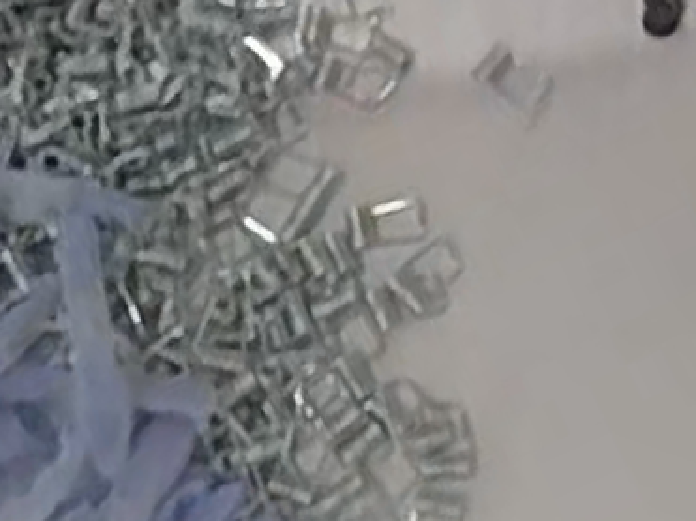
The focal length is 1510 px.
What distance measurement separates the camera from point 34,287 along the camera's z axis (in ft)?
1.411

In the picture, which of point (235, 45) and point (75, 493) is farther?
point (235, 45)

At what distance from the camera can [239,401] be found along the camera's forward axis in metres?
0.424

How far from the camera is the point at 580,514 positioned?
417mm

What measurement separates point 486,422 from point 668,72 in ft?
0.416

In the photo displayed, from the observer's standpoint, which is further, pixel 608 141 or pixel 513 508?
pixel 608 141

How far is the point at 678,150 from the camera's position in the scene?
0.455m

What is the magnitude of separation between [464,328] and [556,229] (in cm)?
4.2

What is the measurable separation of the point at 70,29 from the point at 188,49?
3.8 centimetres

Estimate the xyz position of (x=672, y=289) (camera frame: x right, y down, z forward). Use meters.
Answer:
(0.094, 0.008, 0.439)

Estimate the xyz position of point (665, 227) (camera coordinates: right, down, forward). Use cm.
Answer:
(9.4, -1.0, 44.6)

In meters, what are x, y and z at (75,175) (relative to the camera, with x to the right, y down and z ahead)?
(-0.081, -0.025, 0.447)

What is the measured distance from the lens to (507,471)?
1.384ft

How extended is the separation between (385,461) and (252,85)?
12.5 centimetres

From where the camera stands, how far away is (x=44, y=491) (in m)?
0.385

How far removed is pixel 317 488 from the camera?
0.420 m

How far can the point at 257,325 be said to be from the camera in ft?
1.429

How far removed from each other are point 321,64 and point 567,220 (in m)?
0.092

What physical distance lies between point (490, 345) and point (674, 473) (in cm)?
6.2

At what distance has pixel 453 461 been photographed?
0.423m

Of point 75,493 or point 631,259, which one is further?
point 631,259
